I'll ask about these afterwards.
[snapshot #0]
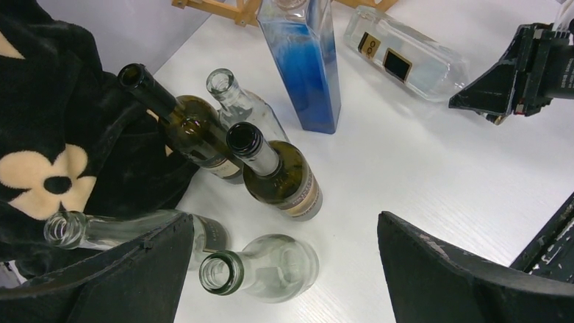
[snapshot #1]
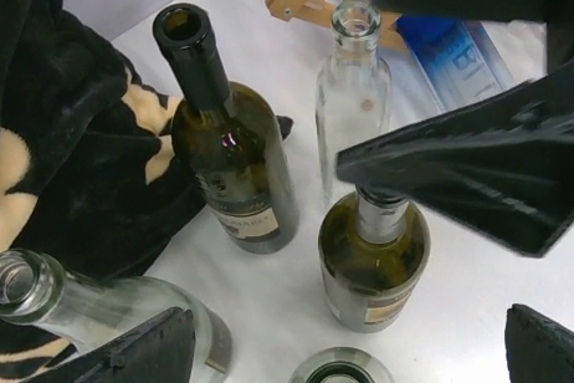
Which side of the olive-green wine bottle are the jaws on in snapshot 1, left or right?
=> Left.
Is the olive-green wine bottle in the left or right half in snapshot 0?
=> Left.
